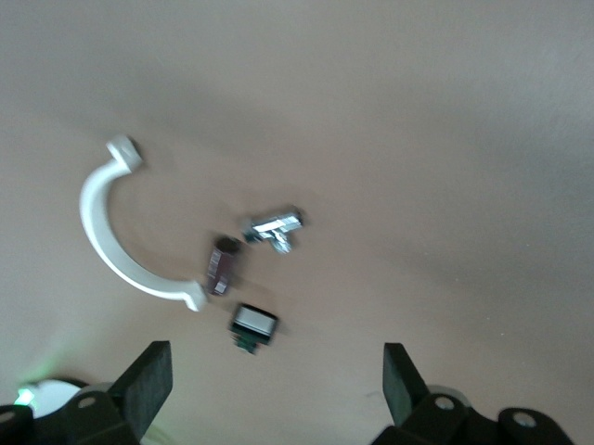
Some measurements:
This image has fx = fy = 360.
lens-to-white curved clip distance:
0.41 meters
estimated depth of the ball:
not in view
sensor-to-spot at (497, 383) distance:
0.41 meters
est. distance the dark block near (221, 266) to the spot at (272, 204):
0.09 meters
